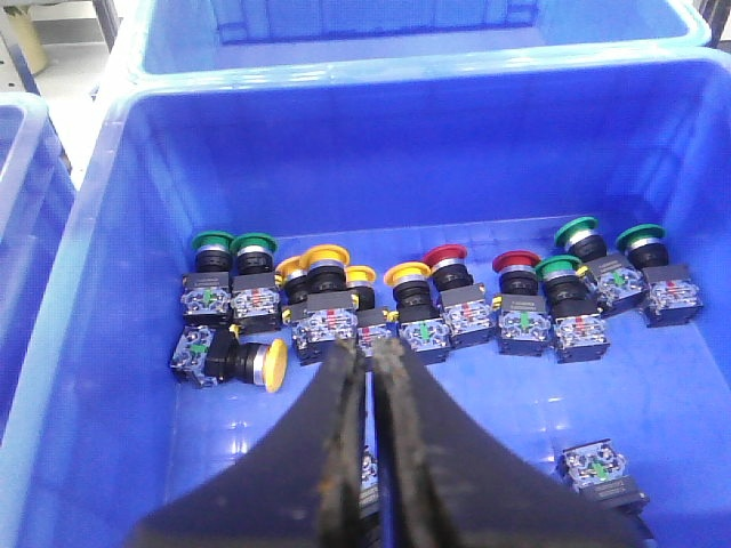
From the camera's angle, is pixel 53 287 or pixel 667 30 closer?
pixel 53 287

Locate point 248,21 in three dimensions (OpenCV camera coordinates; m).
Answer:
(-0.143, -0.275, 0.682)

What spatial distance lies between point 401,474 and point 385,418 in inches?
0.72

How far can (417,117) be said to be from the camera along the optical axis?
15.98 inches

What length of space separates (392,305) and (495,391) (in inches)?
4.05

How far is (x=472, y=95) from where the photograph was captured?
39.6 cm

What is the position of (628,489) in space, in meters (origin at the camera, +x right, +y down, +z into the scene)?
(0.158, 0.145, 0.339)

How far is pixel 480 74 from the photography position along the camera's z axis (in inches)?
15.12

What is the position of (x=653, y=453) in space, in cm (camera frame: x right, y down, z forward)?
(19.3, 13.8, 37.9)

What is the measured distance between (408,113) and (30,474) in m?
0.306

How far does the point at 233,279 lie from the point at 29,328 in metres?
0.157

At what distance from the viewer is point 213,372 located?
1.306ft

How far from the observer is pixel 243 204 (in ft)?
1.513

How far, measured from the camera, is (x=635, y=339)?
0.433 meters

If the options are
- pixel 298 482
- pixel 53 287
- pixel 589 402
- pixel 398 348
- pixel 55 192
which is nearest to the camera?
pixel 298 482

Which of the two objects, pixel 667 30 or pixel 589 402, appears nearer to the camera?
pixel 589 402

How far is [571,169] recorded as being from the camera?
464mm

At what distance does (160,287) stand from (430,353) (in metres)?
0.199

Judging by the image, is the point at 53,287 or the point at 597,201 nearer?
the point at 53,287

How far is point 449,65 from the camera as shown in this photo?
0.389 m

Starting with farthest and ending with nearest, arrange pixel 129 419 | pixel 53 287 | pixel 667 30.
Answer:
1. pixel 667 30
2. pixel 129 419
3. pixel 53 287

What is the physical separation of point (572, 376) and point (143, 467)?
0.982 feet

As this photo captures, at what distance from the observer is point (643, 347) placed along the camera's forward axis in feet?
1.404
